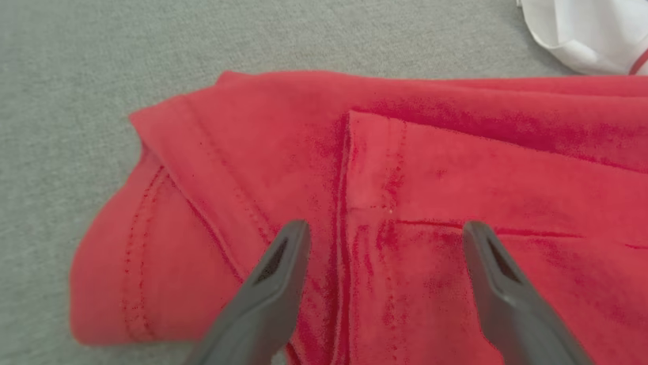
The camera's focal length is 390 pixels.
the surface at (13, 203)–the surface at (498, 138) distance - 6.2 inches
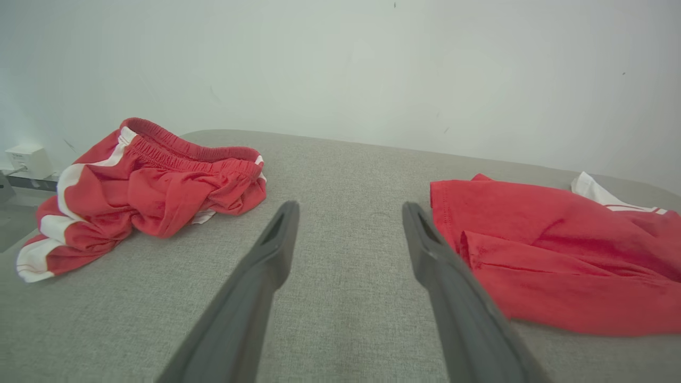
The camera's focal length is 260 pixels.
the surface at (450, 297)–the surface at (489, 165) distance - 18.0 inches
